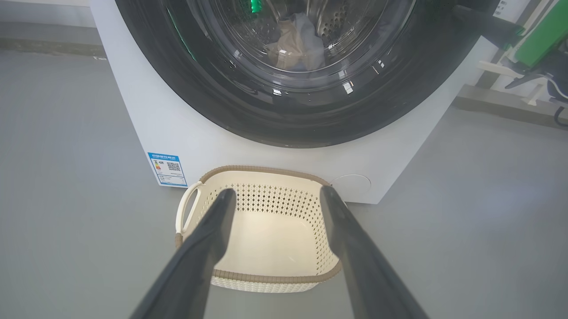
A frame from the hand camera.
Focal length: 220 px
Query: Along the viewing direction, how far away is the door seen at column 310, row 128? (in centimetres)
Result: 35.0
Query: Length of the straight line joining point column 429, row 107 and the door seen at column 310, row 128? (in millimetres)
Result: 207
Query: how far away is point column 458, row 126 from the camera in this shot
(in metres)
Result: 0.966
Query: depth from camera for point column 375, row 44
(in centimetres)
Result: 31.8
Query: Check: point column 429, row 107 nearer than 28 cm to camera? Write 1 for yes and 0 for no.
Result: 0
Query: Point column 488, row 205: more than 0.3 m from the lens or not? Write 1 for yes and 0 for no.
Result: 1
